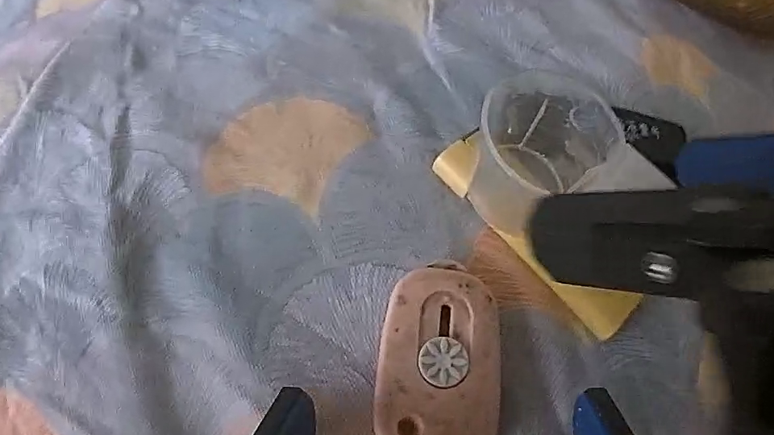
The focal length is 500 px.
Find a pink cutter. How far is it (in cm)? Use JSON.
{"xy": [437, 371], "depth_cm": 12.9}
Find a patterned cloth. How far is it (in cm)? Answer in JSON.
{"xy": [125, 182], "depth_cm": 13.4}
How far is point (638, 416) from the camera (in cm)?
14.7
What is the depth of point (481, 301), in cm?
14.1
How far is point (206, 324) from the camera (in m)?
0.128
